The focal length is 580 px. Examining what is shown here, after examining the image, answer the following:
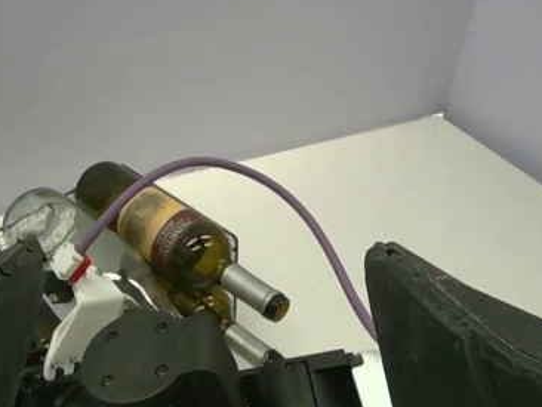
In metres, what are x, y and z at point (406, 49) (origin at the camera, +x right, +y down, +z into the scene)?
(0.251, -0.287, 1.084)

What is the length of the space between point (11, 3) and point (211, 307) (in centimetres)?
45.3

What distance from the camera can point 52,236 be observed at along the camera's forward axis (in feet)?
1.92

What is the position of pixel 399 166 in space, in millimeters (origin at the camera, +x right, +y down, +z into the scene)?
(229, -67, 1058)

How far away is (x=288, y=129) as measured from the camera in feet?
3.46

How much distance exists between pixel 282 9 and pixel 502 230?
0.49 metres

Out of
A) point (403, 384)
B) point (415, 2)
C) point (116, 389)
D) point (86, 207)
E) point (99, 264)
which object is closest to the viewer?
point (403, 384)

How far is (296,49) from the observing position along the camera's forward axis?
962 millimetres

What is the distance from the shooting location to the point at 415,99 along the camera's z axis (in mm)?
1178

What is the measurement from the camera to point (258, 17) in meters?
0.89

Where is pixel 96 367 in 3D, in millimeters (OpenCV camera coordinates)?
(-87, 82, 288)

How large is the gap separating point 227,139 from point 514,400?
0.94 meters

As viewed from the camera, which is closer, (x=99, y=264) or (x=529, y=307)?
(x=99, y=264)

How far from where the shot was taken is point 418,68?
1131 millimetres

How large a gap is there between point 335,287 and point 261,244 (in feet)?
0.42

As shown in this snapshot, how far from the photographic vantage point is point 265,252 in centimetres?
84.7

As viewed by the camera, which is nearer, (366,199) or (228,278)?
(228,278)

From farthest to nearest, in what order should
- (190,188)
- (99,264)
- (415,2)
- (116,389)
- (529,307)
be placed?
(415,2) → (190,188) → (529,307) → (99,264) → (116,389)

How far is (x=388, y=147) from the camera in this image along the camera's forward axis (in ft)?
3.63

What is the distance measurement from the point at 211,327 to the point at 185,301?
1.122ft

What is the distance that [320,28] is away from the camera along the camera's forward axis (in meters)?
0.96

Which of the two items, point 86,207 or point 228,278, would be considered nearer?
point 228,278

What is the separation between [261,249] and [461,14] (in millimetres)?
617
